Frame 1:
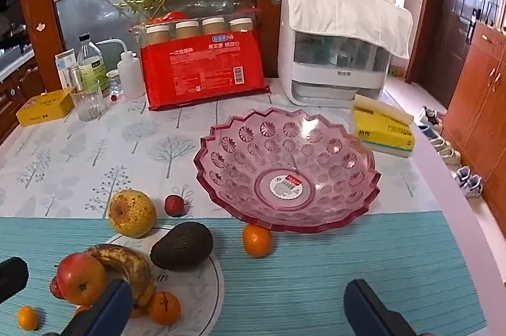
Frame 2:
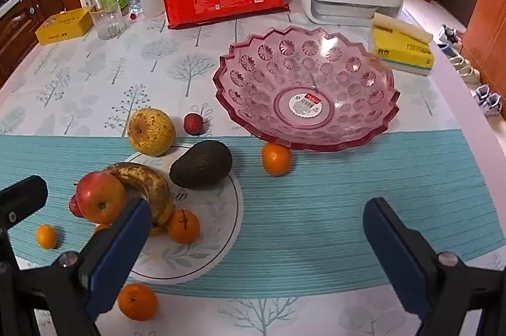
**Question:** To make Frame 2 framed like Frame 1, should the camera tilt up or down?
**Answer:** up

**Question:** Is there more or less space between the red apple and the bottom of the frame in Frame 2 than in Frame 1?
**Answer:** more

